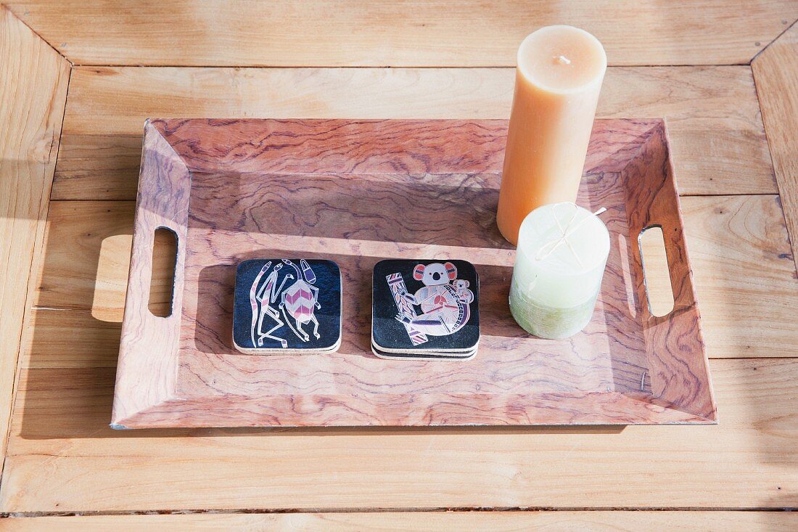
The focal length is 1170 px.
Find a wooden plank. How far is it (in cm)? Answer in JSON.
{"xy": [405, 94], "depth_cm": 117.6}
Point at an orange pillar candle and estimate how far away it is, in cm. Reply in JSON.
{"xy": [549, 121], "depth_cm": 91.9}
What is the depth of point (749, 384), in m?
1.022
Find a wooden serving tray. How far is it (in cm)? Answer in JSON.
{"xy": [395, 220], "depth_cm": 105.2}
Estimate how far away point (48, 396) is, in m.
1.014
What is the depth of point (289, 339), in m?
0.975
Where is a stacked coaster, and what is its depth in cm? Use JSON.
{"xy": [286, 307], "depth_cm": 98.7}
